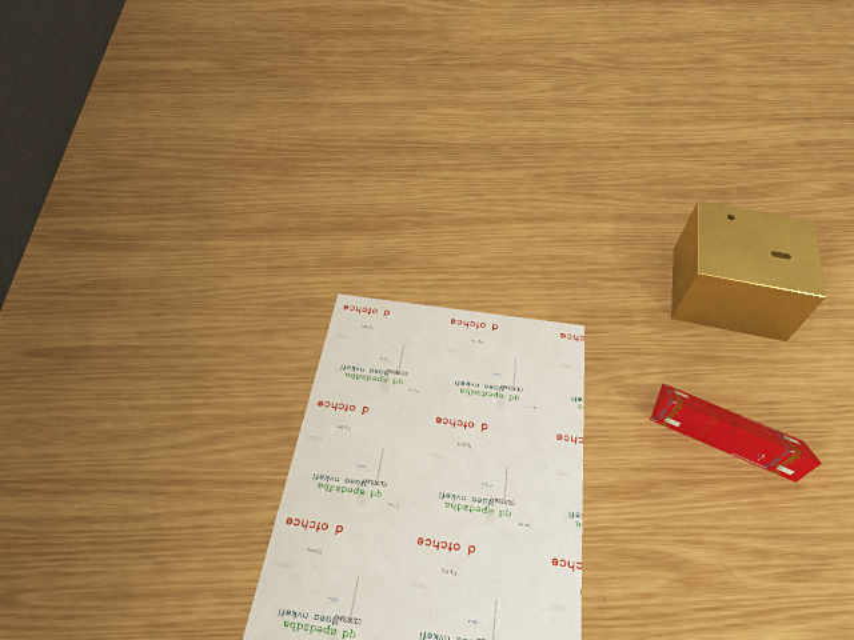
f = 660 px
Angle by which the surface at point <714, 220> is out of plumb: 90 degrees
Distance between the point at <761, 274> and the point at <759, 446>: 13 cm
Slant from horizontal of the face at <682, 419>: 90 degrees
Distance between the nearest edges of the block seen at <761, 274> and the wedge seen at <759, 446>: 6 cm
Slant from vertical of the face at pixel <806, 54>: 90 degrees
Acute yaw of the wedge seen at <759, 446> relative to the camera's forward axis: 65 degrees
